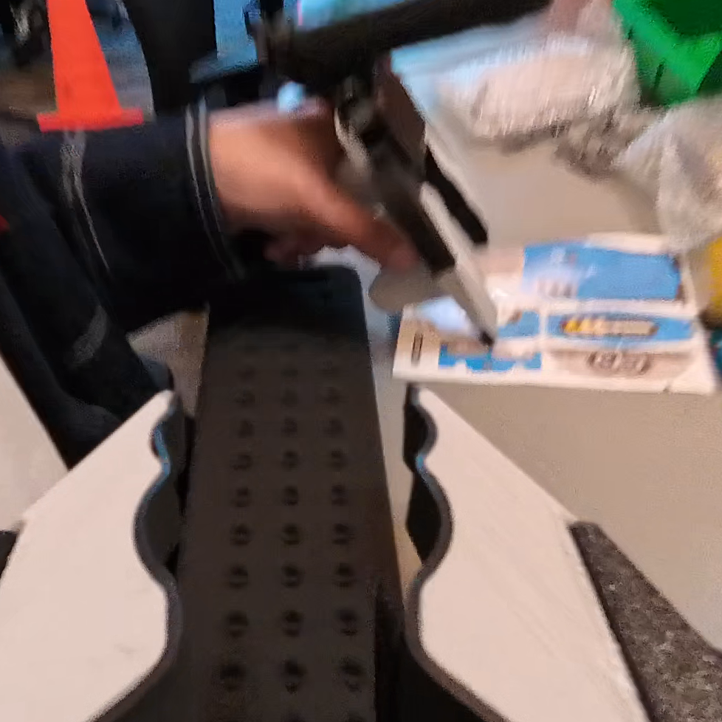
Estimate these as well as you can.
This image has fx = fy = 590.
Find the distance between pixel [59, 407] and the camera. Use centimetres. 27.2
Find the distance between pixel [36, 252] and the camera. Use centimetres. 26.6
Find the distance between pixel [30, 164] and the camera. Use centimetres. 29.7
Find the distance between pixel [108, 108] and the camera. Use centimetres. 233.7
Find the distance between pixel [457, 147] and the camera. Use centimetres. 55.9
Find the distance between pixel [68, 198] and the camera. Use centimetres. 29.7
